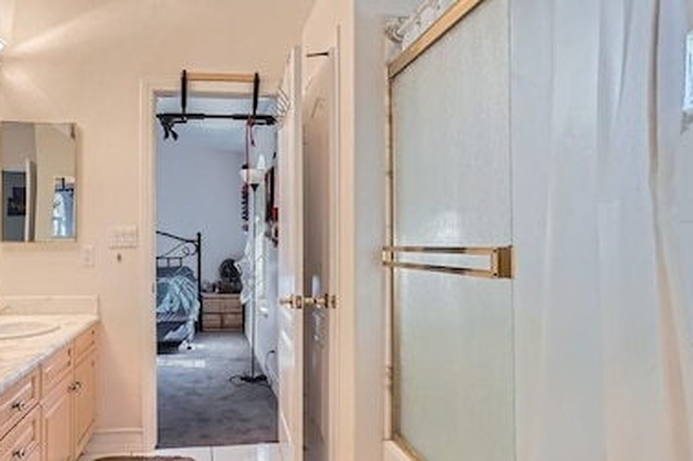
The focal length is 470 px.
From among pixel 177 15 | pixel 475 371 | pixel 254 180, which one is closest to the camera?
pixel 475 371

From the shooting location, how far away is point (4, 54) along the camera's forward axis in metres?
2.36

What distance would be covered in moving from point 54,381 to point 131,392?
779 millimetres

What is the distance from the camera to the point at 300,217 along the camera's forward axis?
2.11m

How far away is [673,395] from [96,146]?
262cm

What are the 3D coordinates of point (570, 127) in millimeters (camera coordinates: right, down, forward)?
(475, -224, 1149)

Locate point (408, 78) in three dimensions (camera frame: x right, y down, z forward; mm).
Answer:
(211, -569, 1859)

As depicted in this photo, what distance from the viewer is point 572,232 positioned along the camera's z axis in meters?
1.13

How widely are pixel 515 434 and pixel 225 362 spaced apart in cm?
368

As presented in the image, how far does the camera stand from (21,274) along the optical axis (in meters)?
2.35

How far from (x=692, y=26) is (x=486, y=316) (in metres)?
0.98

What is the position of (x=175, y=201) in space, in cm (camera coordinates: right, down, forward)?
(-253, -43, 658)

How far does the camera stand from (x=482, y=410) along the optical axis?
1457mm

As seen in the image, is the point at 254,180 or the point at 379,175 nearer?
the point at 379,175

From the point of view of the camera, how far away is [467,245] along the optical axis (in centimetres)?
153

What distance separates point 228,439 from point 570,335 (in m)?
2.29

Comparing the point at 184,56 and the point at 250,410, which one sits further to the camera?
the point at 250,410

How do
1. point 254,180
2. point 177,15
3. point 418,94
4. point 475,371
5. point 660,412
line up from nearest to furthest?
1. point 660,412
2. point 475,371
3. point 418,94
4. point 177,15
5. point 254,180

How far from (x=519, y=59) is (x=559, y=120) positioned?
0.89 feet

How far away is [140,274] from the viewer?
2500 millimetres

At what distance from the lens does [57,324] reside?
213 centimetres

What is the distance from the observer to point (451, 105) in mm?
1634

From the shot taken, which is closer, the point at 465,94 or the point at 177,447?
the point at 465,94
